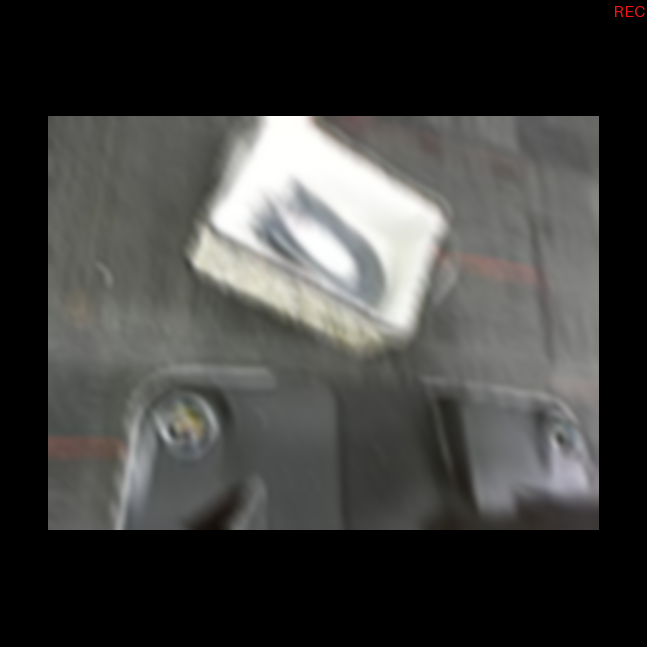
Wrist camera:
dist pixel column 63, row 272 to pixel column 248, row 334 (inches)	12.7
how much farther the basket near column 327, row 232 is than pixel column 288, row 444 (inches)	12.7
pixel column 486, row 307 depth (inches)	39.0
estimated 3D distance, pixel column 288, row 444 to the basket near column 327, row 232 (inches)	18.0
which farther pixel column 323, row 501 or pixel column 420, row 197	pixel column 420, row 197
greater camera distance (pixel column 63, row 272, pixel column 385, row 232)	pixel column 385, row 232
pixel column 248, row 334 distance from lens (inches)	29.1
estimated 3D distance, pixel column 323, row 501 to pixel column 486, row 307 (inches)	28.2
